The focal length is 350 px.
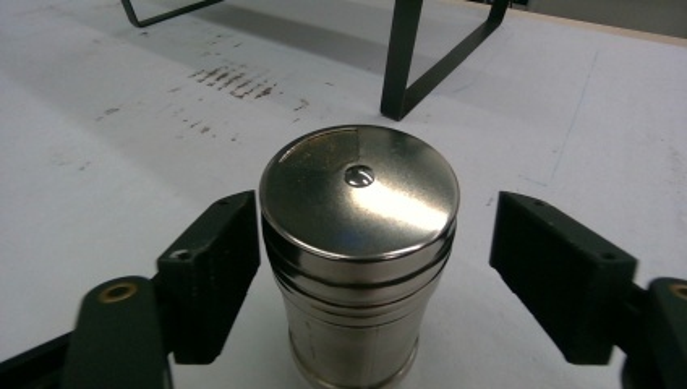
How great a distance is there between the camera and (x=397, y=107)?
8.56 inches

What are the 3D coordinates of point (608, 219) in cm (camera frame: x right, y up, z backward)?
(12.5, -1.2, -16.4)

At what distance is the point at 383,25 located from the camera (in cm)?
34.6

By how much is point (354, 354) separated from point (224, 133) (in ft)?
0.569

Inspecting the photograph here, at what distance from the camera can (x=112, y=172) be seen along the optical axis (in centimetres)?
19.4

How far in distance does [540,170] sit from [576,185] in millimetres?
18

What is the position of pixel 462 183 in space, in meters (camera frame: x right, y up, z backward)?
(0.062, 0.005, -0.183)

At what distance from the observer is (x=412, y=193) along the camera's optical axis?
65 millimetres

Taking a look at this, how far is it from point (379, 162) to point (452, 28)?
1.057 ft

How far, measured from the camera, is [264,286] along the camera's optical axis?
141mm

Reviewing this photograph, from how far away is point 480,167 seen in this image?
0.628 feet

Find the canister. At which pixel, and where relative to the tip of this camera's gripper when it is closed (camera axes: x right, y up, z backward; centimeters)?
(358,252), offset (-0.6, -0.3, 5.5)

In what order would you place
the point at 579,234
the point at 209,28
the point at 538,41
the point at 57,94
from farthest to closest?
the point at 209,28
the point at 538,41
the point at 57,94
the point at 579,234

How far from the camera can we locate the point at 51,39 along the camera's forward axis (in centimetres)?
33.0

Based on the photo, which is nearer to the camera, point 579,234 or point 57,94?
point 579,234

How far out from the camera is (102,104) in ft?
0.804

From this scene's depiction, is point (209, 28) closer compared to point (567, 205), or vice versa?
point (567, 205)
